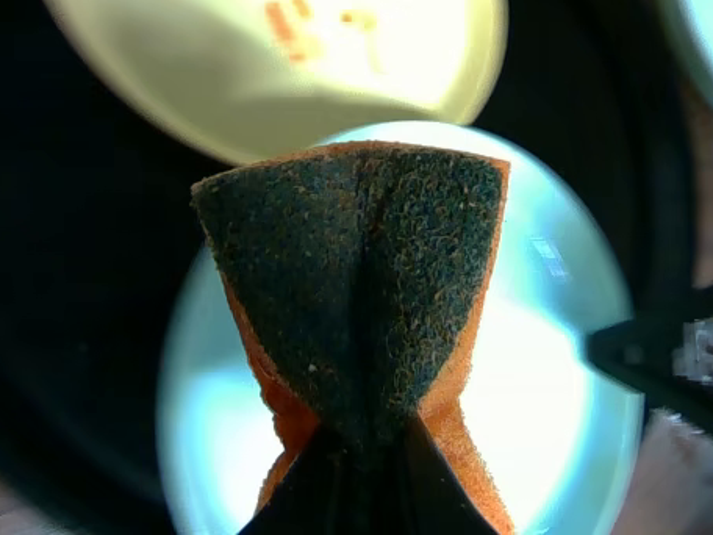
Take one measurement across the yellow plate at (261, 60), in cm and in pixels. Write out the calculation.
Physical size ≈ 16.6 cm
Opposite edges: (93, 68), (499, 68)
Size in the image = 499 − 93 = 406 px
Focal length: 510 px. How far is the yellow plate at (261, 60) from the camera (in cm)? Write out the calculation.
Depth = focal length × physical size ÷ size in the image = 510 × 16.6 ÷ 406 = 20.9 cm
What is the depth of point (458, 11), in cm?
24.0
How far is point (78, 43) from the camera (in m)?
0.17
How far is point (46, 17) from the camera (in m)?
0.17
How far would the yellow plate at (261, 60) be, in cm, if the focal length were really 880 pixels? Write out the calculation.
Depth = focal length × physical size ÷ size in the image = 880 × 16.6 ÷ 406 = 36.0 cm
